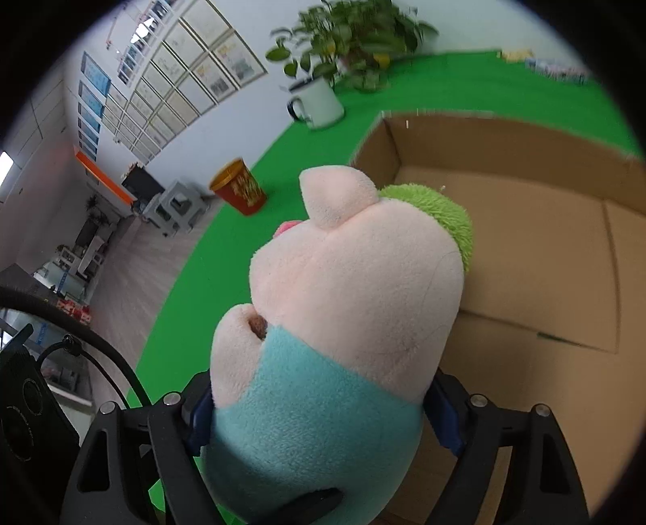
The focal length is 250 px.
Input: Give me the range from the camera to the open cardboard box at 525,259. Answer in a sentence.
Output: From the viewpoint of this photo, the open cardboard box at 525,259 is 0.156 meters away.
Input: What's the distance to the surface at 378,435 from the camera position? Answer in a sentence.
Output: The surface at 378,435 is at a depth of 0.063 meters.
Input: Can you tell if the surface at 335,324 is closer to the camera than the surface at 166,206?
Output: yes
